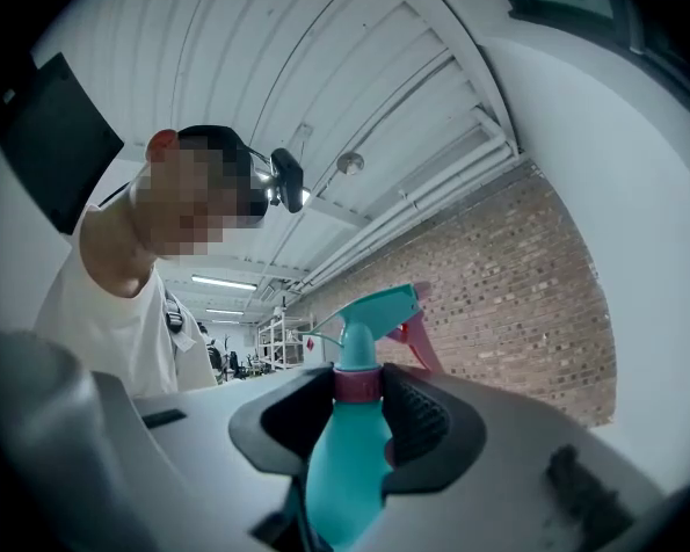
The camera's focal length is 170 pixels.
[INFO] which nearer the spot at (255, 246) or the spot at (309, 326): The spot at (255, 246)
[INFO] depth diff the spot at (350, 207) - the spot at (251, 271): -1.06 meters
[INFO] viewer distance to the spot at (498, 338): 1.08 meters
